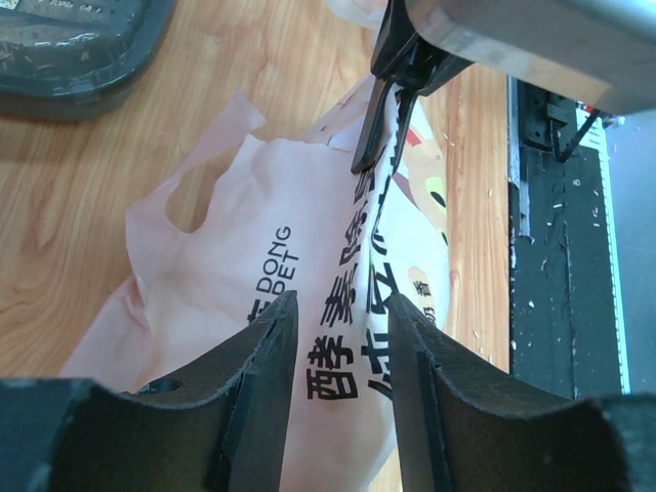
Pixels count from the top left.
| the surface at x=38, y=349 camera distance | 11 inches. |
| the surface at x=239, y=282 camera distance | 8 inches. |
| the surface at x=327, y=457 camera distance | 6 inches. |
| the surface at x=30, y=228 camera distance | 11 inches. |
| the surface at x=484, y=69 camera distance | 18 inches. |
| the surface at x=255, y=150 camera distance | 9 inches. |
